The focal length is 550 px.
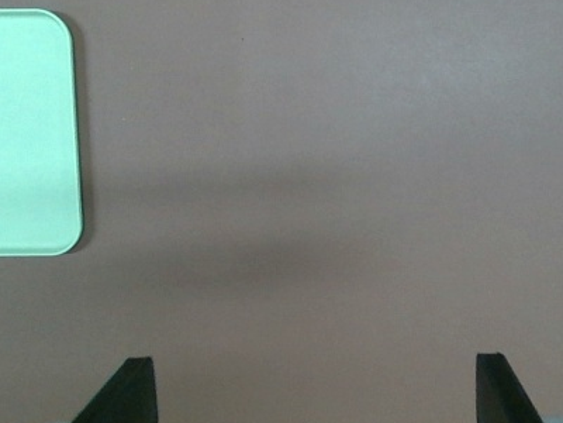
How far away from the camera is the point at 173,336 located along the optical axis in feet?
2.125

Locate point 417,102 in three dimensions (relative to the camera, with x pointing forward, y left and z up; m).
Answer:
(0.565, -0.146, 0.117)

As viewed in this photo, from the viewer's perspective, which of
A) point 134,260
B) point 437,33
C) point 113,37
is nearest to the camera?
point 437,33

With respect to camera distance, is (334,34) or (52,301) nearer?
(334,34)

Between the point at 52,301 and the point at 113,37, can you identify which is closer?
the point at 113,37

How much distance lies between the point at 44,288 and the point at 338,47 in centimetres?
42.4

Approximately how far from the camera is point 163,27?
58.7 cm

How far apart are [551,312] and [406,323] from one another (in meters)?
0.163

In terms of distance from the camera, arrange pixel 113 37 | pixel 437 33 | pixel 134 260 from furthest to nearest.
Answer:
pixel 134 260
pixel 113 37
pixel 437 33

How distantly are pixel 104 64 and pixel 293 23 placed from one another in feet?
0.683

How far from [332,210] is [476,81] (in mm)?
209

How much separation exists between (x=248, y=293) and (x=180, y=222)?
0.109 metres

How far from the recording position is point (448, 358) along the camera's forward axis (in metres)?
0.611

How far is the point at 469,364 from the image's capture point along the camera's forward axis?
60.9 centimetres

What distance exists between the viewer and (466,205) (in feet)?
1.896

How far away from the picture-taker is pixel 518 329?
59.5 centimetres

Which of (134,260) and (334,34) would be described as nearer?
(334,34)

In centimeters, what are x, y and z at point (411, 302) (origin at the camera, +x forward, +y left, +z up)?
(60.5, -14.6, -10.1)

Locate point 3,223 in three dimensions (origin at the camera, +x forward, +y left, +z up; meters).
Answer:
(0.645, 0.304, -0.011)

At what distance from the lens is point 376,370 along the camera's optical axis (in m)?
0.624

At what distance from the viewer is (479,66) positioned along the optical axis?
550 millimetres

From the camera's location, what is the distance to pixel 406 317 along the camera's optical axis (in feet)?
1.998

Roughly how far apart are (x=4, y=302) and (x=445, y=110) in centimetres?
53.7
